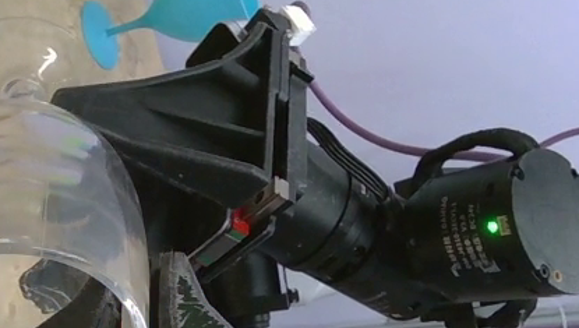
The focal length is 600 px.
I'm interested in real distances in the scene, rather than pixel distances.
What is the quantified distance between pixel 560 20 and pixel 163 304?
0.758m

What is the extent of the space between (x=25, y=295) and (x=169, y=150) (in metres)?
0.081

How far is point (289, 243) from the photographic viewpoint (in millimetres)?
268

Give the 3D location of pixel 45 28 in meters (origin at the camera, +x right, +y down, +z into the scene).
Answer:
(-0.216, -0.121, 0.504)

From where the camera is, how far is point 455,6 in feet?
2.522

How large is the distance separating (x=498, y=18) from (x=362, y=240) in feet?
1.875

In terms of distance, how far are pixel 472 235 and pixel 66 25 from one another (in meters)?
0.442

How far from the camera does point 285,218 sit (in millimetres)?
253

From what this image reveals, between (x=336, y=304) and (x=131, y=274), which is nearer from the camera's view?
(x=131, y=274)

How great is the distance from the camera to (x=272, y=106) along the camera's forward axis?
0.241 meters

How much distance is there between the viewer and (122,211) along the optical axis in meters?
0.141

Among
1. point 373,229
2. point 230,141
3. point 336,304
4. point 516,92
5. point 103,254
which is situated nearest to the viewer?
point 103,254

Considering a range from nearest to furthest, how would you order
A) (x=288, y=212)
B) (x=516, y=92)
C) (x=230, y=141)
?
(x=230, y=141)
(x=288, y=212)
(x=516, y=92)

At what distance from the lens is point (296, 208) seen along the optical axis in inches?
10.23

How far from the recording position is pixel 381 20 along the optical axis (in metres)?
0.783

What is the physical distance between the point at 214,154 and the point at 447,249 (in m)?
0.105

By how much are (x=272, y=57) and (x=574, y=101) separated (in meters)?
0.628

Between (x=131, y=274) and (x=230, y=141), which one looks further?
(x=230, y=141)

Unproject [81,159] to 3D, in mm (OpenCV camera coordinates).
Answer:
(-52, -1, 145)

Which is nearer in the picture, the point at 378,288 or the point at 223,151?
the point at 223,151

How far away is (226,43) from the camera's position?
32.7cm

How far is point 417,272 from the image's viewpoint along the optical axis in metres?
0.279

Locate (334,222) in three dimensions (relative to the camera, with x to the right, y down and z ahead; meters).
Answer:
(0.018, 0.026, 0.271)
